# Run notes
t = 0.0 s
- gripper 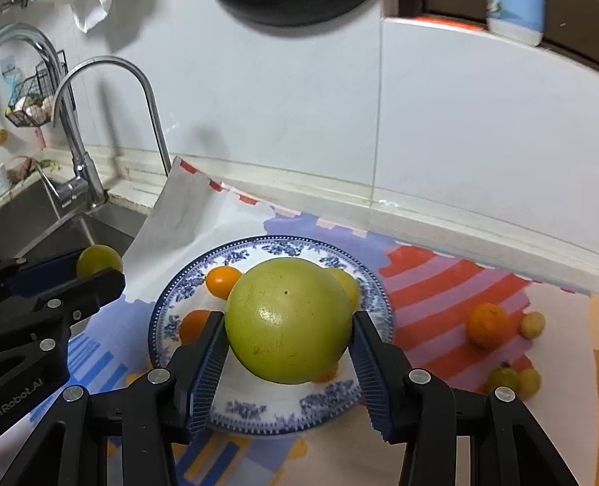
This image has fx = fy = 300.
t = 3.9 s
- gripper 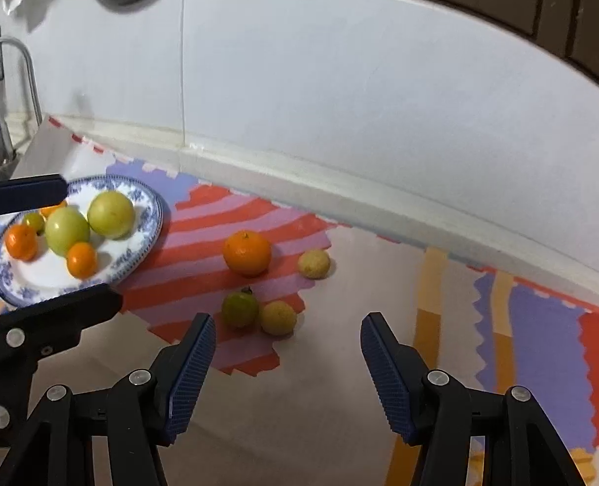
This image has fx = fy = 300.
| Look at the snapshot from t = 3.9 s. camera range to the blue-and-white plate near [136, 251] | 10.0 inches |
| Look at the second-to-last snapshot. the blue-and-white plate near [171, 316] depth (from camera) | 10.4 inches |
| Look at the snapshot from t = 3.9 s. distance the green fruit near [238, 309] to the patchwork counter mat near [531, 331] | 11.7 inches |
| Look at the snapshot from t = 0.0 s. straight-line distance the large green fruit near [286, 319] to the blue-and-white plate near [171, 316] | 8.3 inches |
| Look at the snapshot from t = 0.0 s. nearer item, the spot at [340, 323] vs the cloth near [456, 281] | the spot at [340, 323] |
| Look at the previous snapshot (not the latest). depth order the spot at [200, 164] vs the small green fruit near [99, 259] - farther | the spot at [200, 164] |
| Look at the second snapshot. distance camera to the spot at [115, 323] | 8.2 inches |
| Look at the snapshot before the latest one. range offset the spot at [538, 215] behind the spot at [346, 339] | 5.8 inches |
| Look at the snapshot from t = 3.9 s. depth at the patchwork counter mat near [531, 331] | 9.6 inches |
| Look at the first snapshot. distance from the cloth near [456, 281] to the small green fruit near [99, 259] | 12.7 inches |
